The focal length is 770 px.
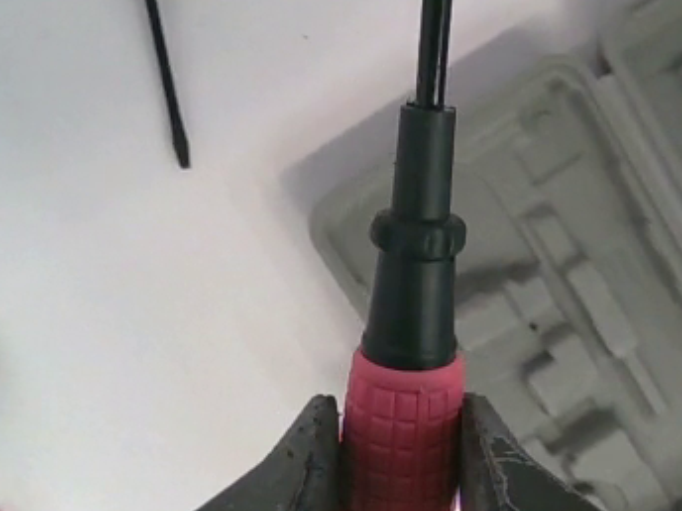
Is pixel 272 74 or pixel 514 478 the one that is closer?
pixel 514 478

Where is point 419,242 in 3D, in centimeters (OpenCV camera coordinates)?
(1.2, -0.2, 12.1)

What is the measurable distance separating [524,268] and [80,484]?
7.82 inches

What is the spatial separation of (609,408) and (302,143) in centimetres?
16.4

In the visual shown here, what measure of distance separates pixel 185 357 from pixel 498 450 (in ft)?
0.724

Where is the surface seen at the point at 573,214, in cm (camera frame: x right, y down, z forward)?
(9.3, -1.6, 30.3)

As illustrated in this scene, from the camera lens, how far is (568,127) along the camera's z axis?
30.1 centimetres

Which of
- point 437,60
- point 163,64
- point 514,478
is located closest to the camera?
point 514,478

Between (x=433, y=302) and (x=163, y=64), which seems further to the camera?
(x=163, y=64)

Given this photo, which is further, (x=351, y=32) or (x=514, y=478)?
(x=351, y=32)

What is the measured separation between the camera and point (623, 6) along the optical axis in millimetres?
303

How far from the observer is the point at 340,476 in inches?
5.31

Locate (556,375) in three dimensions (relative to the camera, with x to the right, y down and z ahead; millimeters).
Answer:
(85, 47, 295)

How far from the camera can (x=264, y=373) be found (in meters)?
0.312

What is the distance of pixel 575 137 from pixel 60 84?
0.648 feet

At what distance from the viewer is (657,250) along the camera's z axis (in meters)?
0.293

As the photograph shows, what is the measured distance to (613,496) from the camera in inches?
12.07

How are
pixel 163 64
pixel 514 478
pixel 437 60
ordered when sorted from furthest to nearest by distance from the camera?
pixel 163 64, pixel 437 60, pixel 514 478

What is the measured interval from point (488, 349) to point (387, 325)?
18.3 centimetres

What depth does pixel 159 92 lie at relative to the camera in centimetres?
30.5

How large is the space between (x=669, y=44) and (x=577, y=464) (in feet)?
0.557

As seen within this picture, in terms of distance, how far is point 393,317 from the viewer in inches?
4.93

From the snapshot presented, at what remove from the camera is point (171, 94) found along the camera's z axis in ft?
0.992
